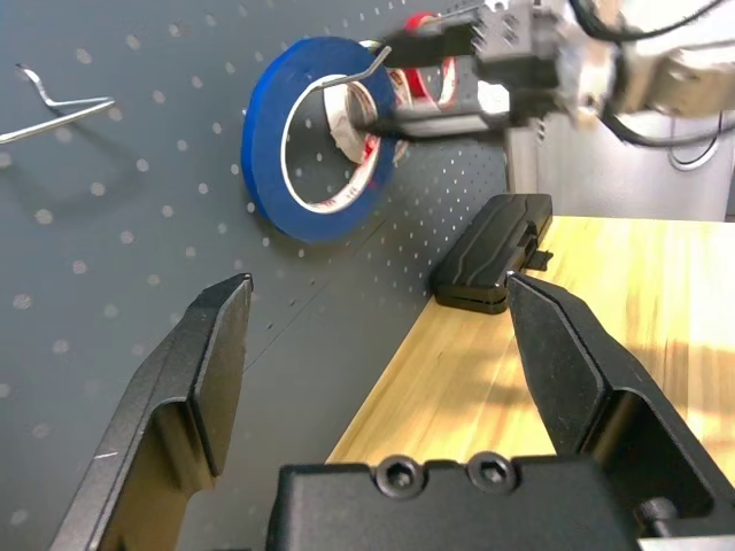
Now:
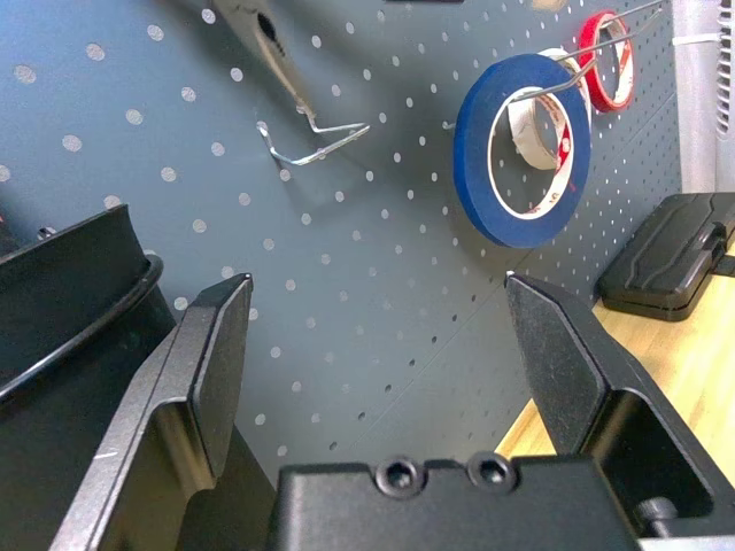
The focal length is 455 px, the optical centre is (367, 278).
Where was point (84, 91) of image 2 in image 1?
out of view
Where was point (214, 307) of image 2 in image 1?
on the gripper
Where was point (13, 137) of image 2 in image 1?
out of view
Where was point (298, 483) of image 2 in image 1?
on the gripper
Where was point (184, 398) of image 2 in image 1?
on the gripper
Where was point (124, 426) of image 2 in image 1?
on the gripper
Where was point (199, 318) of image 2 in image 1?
on the gripper
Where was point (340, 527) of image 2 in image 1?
on the gripper
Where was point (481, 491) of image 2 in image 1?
on the gripper
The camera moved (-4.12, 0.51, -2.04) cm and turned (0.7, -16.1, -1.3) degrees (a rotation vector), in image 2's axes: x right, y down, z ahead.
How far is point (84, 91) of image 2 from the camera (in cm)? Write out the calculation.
Same point in image 1: out of view, so can't triangulate
Estimated depth ≈ 15.0 cm
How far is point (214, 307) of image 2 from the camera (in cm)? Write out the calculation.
Same point in image 1: it moves with the camera, so can't triangulate
Estimated depth ≈ 10.0 cm
